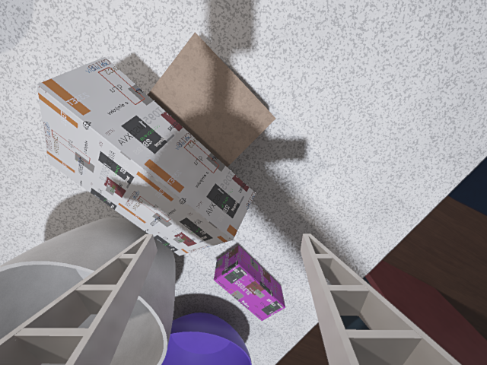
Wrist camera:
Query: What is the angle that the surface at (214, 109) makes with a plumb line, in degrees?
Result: 90
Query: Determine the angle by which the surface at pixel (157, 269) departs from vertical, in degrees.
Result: 11
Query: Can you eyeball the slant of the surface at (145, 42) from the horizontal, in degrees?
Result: 0
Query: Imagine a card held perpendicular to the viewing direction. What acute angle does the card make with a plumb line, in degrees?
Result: 68
